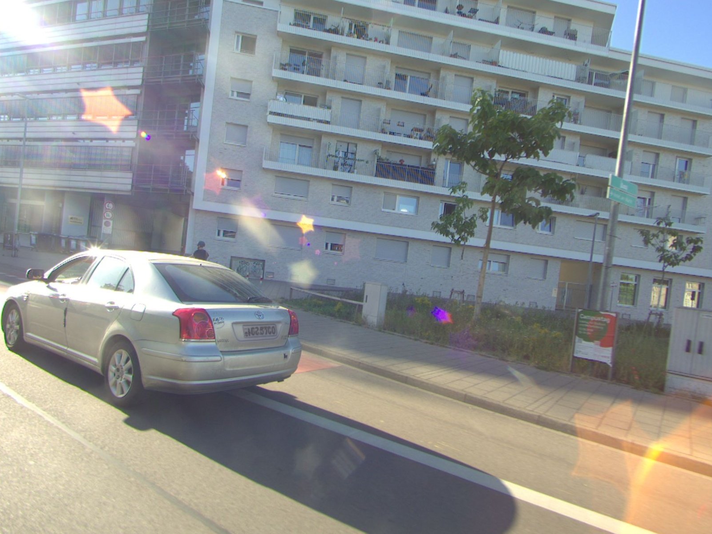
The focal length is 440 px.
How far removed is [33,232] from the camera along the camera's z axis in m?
33.5

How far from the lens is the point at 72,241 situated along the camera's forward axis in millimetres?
29644

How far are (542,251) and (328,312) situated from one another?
22.6 metres

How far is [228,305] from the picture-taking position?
4245mm

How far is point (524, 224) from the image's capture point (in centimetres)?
1042

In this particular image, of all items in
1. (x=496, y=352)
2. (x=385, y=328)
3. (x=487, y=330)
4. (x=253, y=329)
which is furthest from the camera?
(x=385, y=328)

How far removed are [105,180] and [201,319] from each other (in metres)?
30.0

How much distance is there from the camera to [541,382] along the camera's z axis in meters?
7.18

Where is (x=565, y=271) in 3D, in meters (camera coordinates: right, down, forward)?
(17.66, 0.36, 37.02)

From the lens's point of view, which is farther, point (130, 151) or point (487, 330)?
point (130, 151)

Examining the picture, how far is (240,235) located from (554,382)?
79.3ft

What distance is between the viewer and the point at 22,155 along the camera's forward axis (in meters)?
32.4

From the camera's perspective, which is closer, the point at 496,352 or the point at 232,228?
the point at 496,352

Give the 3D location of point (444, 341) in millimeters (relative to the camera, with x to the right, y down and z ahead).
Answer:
(2057, 1679, 10155)

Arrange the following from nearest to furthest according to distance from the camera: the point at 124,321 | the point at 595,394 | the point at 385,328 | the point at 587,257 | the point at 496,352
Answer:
the point at 124,321
the point at 595,394
the point at 496,352
the point at 385,328
the point at 587,257

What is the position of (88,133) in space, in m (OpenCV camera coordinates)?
(-17.99, -8.64, 29.74)

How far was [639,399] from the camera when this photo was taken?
6724 millimetres

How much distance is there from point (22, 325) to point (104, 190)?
27.1 m

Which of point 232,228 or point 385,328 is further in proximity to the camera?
point 232,228

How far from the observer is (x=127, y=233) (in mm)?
35441

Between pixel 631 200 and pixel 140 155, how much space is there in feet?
94.8

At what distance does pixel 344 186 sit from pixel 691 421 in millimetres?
24939

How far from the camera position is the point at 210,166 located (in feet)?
91.0
